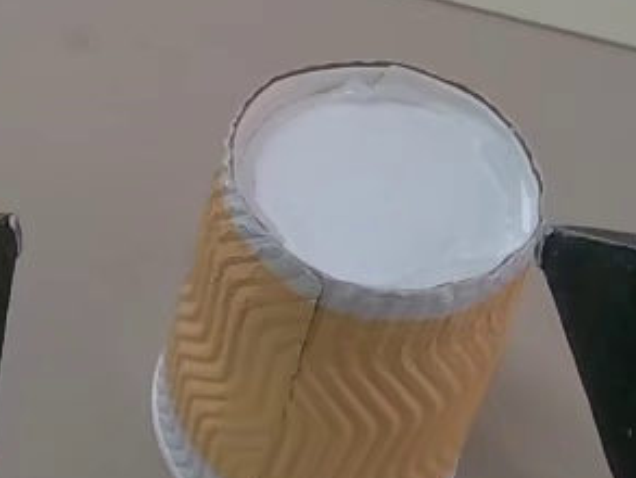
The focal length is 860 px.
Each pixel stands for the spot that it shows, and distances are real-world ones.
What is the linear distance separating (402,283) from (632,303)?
0.154 feet

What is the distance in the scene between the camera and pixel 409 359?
0.14m

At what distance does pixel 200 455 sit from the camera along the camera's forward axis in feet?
0.55

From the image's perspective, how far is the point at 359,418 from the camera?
0.15m

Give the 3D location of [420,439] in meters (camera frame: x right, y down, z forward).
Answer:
(0.017, 0.035, 0.156)

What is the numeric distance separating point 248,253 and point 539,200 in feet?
0.16

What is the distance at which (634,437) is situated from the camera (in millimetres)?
89

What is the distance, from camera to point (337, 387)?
0.14 metres

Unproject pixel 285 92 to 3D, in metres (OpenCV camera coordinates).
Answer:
(-0.006, -0.026, 0.153)

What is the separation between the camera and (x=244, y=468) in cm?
16.2

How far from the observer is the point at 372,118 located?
156 mm

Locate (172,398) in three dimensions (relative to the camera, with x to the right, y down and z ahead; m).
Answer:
(-0.030, 0.032, 0.175)

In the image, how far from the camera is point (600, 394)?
95mm

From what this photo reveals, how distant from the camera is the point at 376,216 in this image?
0.14 meters

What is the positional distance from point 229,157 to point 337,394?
0.04 meters

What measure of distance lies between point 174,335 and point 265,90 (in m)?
0.05
